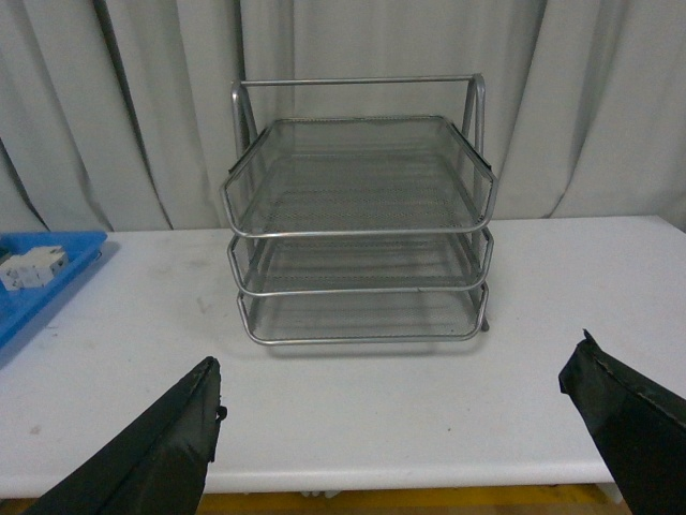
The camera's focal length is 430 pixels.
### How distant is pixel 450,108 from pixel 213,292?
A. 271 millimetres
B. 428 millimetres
B. 428 millimetres

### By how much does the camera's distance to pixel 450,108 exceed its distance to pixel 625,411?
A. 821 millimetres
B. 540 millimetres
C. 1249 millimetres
B. 540 millimetres

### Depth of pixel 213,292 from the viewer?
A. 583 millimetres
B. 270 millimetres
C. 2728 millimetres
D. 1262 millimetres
A. 583 millimetres

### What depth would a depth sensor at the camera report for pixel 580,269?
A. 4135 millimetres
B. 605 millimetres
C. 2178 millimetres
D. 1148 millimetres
B. 605 millimetres

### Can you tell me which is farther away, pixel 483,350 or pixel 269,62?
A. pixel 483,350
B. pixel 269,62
B. pixel 269,62

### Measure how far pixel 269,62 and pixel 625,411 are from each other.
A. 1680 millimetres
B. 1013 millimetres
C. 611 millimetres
C. 611 millimetres

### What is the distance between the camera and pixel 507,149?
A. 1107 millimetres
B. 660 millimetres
B. 660 millimetres

